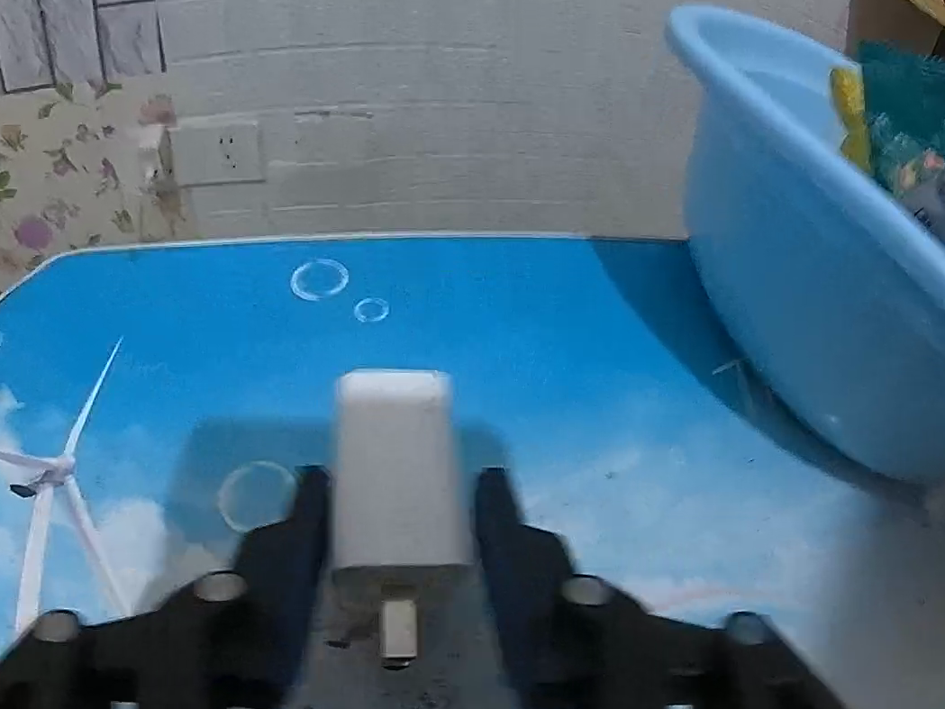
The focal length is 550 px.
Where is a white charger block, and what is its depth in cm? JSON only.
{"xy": [401, 477], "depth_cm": 10.3}
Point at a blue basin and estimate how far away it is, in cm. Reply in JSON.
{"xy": [838, 323], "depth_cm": 11.4}
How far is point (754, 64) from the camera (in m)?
0.201
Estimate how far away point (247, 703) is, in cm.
6.5
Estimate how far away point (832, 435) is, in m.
0.135
